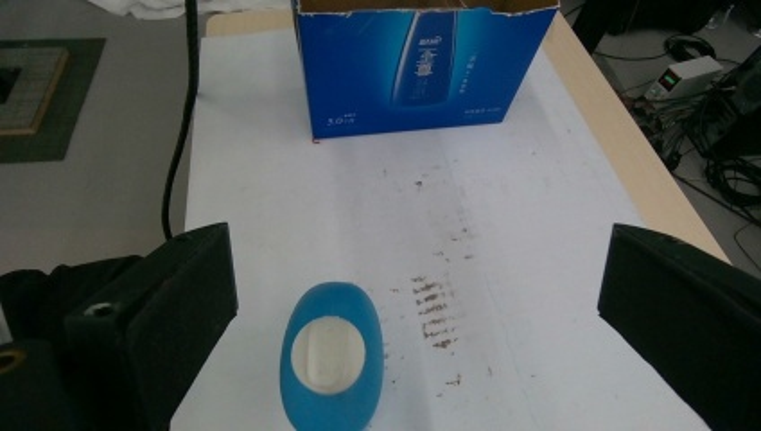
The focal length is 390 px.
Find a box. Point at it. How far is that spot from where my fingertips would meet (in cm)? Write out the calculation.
Where the fingertips would meet: at (410, 238), depth ≈ 11.2 cm
Box: at (415, 63), depth ≈ 40.0 cm
Forward = object depth − fingertip depth = 40.0 − 11.2 = 28.8 cm
Right of the fingertips ≈ 2.8 cm
Down from the fingertips ≈ -16.2 cm
Total distance = √(forward² + right² + down²) = √(28.8² + 2.8² + (-16.2)²) = 33.2 cm
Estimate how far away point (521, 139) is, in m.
0.496
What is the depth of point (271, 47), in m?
0.561
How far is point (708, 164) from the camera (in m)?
1.416
